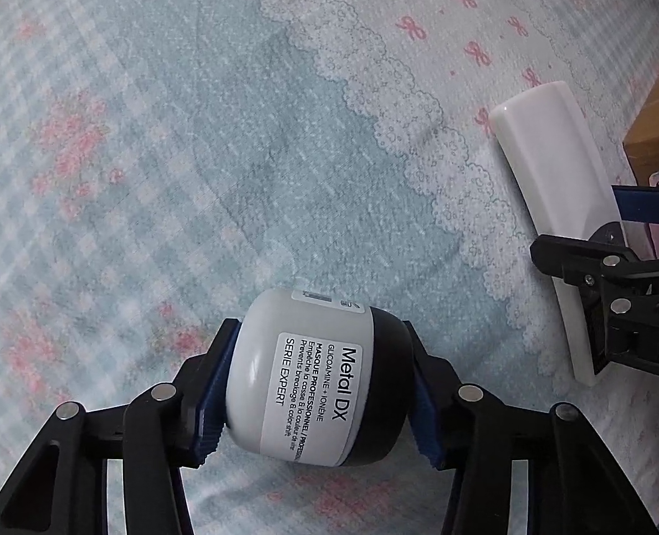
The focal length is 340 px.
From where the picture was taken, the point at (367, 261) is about 14.9 cm away.
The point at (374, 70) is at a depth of 14.5 cm.
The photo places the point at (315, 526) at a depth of 15.0 cm.
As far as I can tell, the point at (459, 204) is 15.4 cm from the camera.
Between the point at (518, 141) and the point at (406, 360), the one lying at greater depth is the point at (518, 141).
